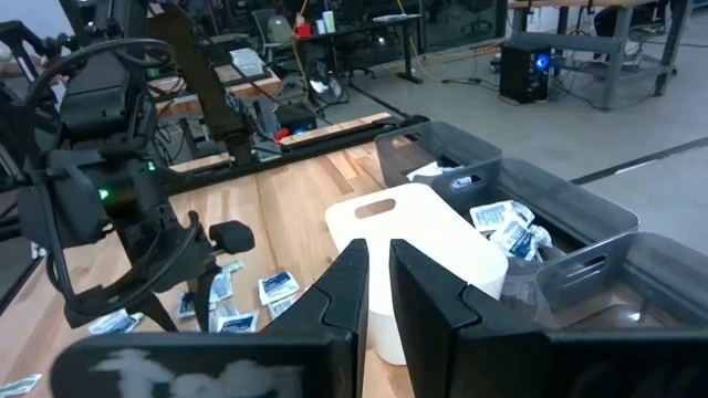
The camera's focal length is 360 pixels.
Range to point [547, 25] in cm? No need to be exact. Digits only.
=> 302
Compute the depth of point [654, 64] in camera coordinates. Give it in cm. No need to be exact. Digits only.
=> 272
distance from camera to point [262, 293] in cm? No need to be exact. Digits only.
=> 45
Depth check: which is nearer the camera, point [618, 281] or point [520, 136]?
=> point [618, 281]
Which object, point [563, 208] or point [123, 103], has more distance to the camera?
=> point [563, 208]
In the actual world, point [520, 136] is how far from point [654, 64] in cm? No need to be exact. Digits only.
=> 125
Can you estimate how far point [262, 293] is from point [563, 208] in cm? No need to be exact. Digits only.
=> 38
